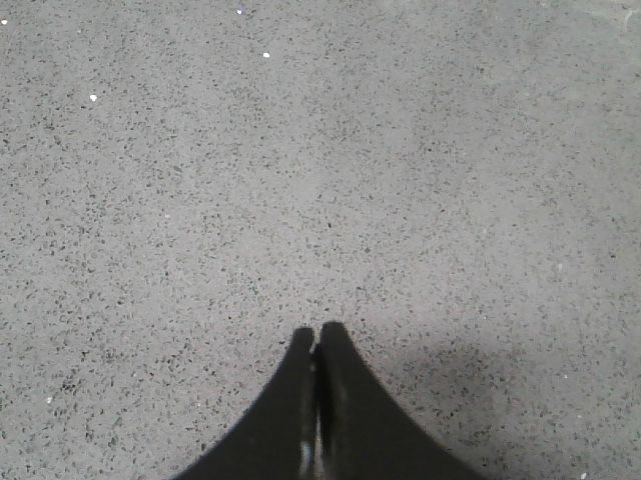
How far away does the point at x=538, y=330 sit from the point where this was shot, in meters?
About 0.274 meters.
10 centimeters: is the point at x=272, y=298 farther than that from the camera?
Yes.
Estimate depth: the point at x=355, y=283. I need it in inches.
About 10.9 inches.
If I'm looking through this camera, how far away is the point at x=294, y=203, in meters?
About 0.300 meters.
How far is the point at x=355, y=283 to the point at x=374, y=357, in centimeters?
About 4.2 centimeters.
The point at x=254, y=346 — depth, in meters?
About 0.257 meters.
